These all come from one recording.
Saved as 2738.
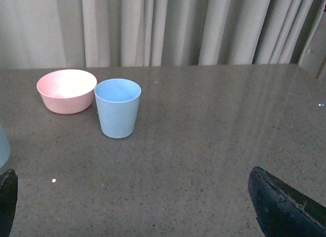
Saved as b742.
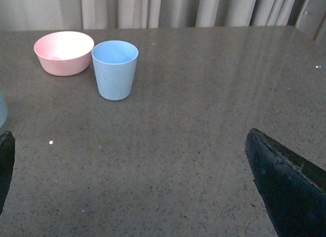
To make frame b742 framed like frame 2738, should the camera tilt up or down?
Up.

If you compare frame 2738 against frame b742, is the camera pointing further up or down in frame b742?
Down.

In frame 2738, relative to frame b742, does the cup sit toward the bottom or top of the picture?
Bottom.

